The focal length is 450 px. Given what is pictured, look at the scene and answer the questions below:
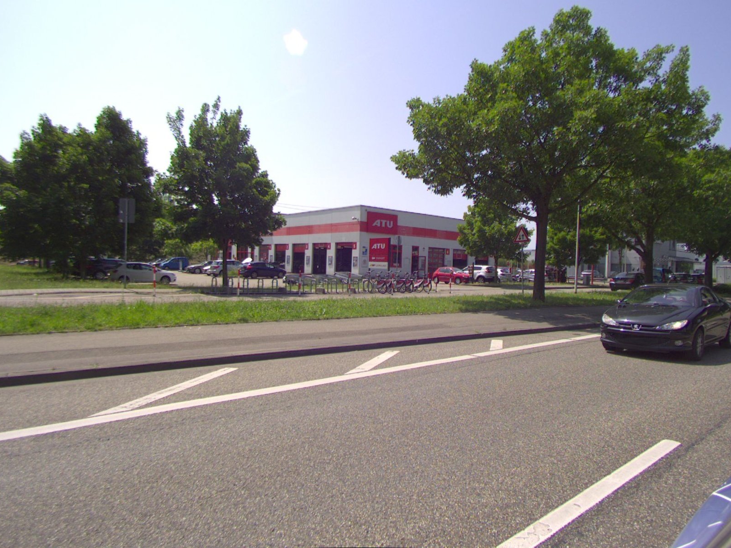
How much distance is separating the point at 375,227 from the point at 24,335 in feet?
127

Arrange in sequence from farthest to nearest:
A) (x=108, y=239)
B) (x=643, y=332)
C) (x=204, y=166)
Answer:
1. (x=108, y=239)
2. (x=204, y=166)
3. (x=643, y=332)

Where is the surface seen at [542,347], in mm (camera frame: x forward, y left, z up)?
(9274, -3604, -1443)

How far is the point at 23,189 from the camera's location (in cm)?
2286

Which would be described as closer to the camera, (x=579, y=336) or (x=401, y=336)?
(x=401, y=336)

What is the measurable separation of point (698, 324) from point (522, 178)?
1035 centimetres

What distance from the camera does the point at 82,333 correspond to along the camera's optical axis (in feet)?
28.3

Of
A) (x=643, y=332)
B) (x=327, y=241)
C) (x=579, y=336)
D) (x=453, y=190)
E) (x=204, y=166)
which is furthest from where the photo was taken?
(x=327, y=241)

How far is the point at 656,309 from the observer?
8625 mm

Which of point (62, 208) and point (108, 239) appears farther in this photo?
point (108, 239)

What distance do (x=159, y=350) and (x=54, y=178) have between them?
64.2ft

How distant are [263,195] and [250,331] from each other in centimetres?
1244

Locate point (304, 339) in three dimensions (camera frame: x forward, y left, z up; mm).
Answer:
(9012, 1211, -1259)

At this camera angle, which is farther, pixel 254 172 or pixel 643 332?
pixel 254 172

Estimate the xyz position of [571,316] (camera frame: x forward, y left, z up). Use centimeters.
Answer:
(1487, -674, -133)

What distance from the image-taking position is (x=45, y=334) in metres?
8.41

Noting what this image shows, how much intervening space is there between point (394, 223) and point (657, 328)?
39.5 metres

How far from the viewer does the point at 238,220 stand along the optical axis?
2257 cm

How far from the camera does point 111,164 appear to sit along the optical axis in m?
24.3

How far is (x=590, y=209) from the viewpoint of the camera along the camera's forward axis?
22.8 metres

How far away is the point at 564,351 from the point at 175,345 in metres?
7.29

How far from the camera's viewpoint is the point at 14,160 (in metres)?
22.4

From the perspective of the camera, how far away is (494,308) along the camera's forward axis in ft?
51.4
